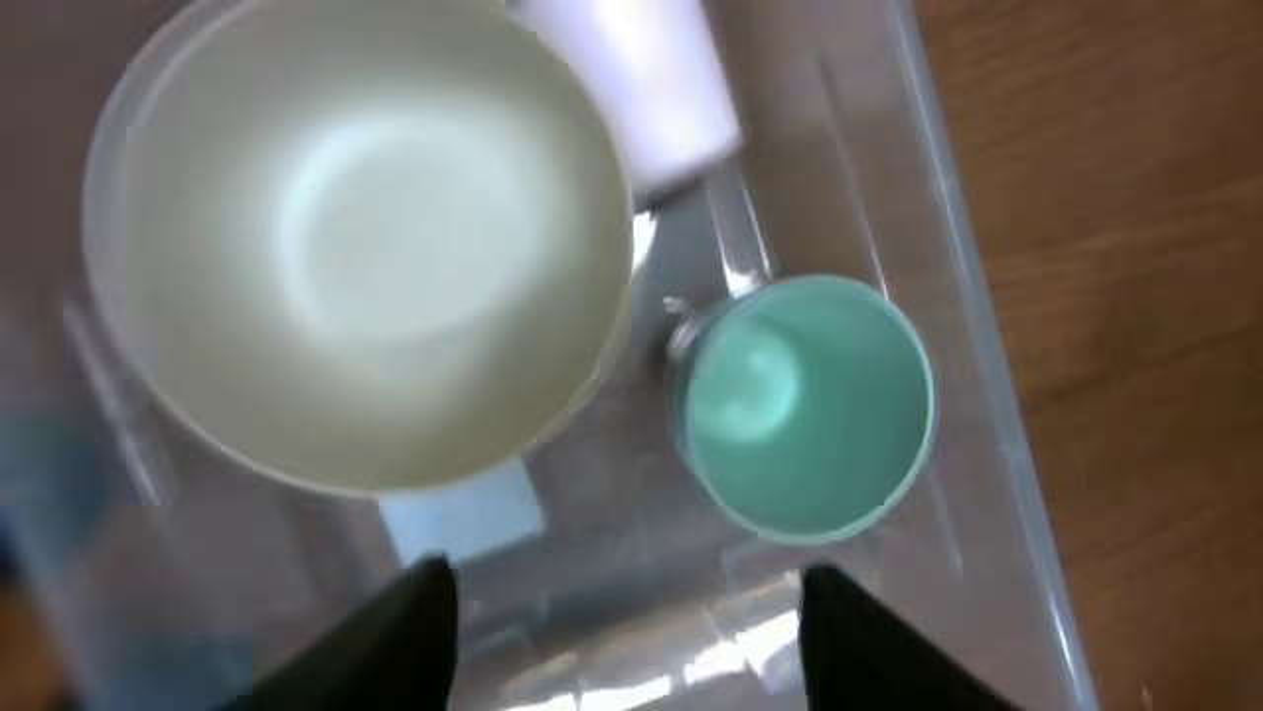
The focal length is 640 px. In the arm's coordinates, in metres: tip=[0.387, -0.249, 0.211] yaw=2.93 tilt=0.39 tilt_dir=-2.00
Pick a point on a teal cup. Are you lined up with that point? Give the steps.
Teal cup: at (810, 403)
Spot straight below the gripper: (592, 395)
Gap right in the picture ~ 0.092 m
Gap up in the picture ~ 0.002 m
Picture right, in the arm's axes = (cos(yaw), sin(yaw)) = (cos(2.93), sin(2.93)) = (-0.978, 0.210)
Picture up, in the arm's axes = (-sin(yaw), cos(yaw)) = (-0.210, -0.978)
Move = gap right * picture right + gap up * picture up = 0.092 * (-0.978, 0.210) + 0.002 * (-0.210, -0.978) = (-0.090, 0.017) m
Goal = tip + move = (0.387, -0.249) + (-0.090, 0.017) = (0.297, -0.232) m
Distance to move = sqrt((-0.090)**2 + 0.017**2) = 0.092 m
Lined up (within 0.02 m)? 0.092 >= 0.02, so no
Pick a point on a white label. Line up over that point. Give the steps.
White label: at (458, 524)
Spot straight below the gripper: (592, 395)
Gap right in the picture ~ -0.063 m
Gap up in the picture ~ -0.063 m
Picture right, in the arm's axes = (cos(yaw), sin(yaw)) = (cos(2.93), sin(2.93)) = (-0.978, 0.210)
Picture up, in the arm's axes = (-sin(yaw), cos(yaw)) = (-0.210, -0.978)
Move = gap right * picture right + gap up * picture up = -0.063 * (-0.978, 0.210) + (-0.063) * (-0.210, -0.978) = (0.075, 0.048) m
Goal = tip + move = (0.387, -0.249) + (0.075, 0.048) = (0.462, -0.201) m
Distance to move = sqrt(0.075**2 + 0.048**2) = 0.089 m
Lined up before moving (within 0.02 m)? 0.089 >= 0.02, so no
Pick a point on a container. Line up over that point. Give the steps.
Container: at (971, 277)
Spot straight below the gripper: (592, 395)
Gap right in the picture ~ 0.190 m
Gap up in the picture ~ 0.060 m
Picture right, in the arm's axes = (cos(yaw), sin(yaw)) = (cos(2.93), sin(2.93)) = (-0.978, 0.210)
Picture up, in the arm's axes = (-sin(yaw), cos(yaw)) = (-0.210, -0.978)
Move = gap right * picture right + gap up * picture up = 0.190 * (-0.978, 0.210) + 0.060 * (-0.210, -0.978) = (-0.198, -0.019) m
Goal = tip + move = (0.387, -0.249) + (-0.198, -0.019) = (0.189, -0.268) m
Distance to move = sqrt((-0.198)**2 + (-0.019)**2) = 0.199 m
Lined up before moving (within 0.02 m)? 0.199 >= 0.02, so no
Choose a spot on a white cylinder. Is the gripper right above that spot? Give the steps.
White cylinder: at (642, 79)
Spot straight below the gripper: (592, 395)
Gap right in the picture ~ 0.016 m
Gap up in the picture ~ 0.124 m
Picture right, in the arm's axes = (cos(yaw), sin(yaw)) = (cos(2.93), sin(2.93)) = (-0.978, 0.210)
Picture up, in the arm's axes = (-sin(yaw), cos(yaw)) = (-0.210, -0.978)
Move = gap right * picture right + gap up * picture up = 0.016 * (-0.978, 0.210) + 0.124 * (-0.210, -0.978) = (-0.042, -0.118) m
Goal = tip + move = (0.387, -0.249) + (-0.042, -0.118) = (0.345, -0.367) m
Distance to move = sqrt((-0.042)**2 + (-0.118)**2) = 0.125 m
Lined up (within 0.02 m)? 0.125 >= 0.02, so no
